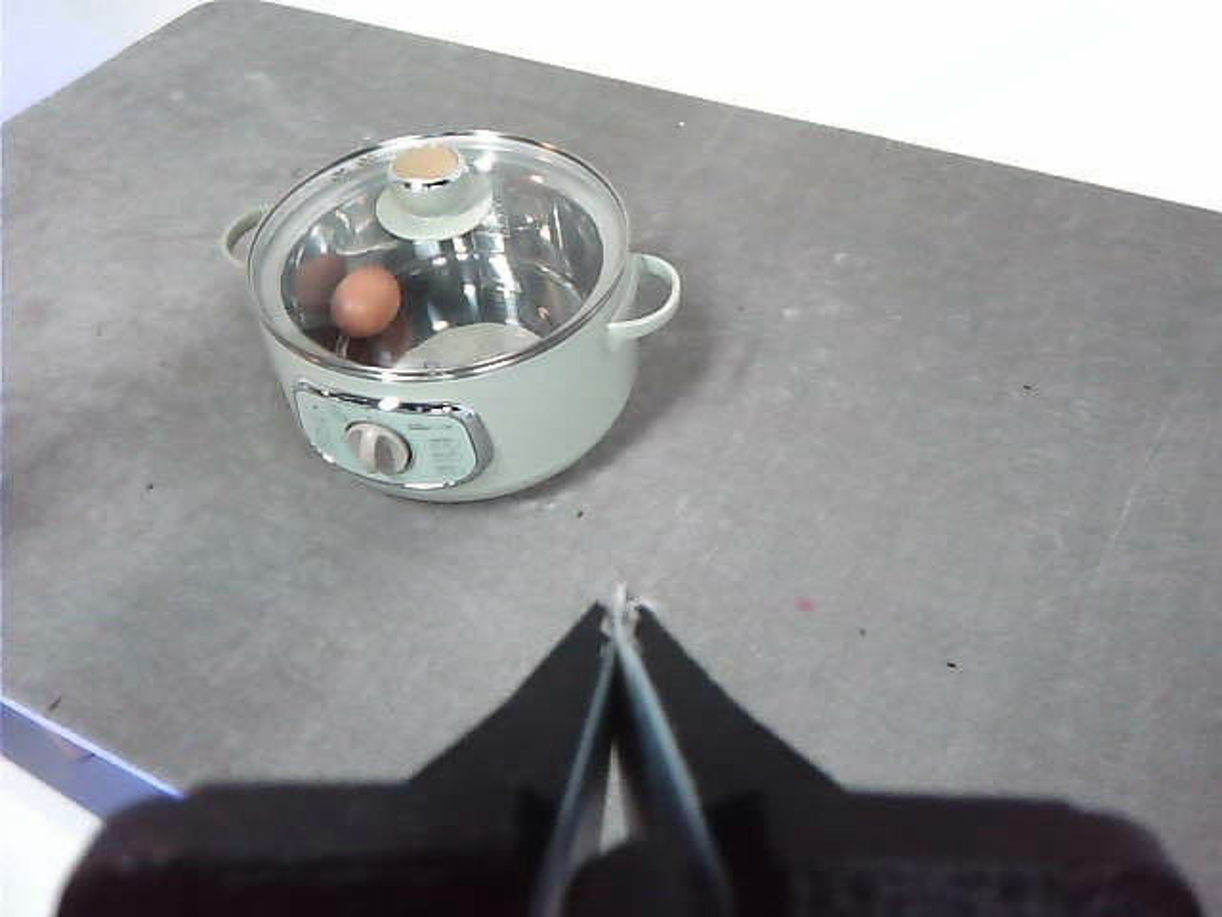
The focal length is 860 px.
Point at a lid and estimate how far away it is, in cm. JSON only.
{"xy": [434, 256], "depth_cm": 60.7}
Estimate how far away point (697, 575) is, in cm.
54.6
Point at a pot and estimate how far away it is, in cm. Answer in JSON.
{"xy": [464, 390], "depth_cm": 48.2}
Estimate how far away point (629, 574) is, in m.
0.547
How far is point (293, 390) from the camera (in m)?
0.519
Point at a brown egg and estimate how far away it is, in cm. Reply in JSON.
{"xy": [367, 295], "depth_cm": 58.9}
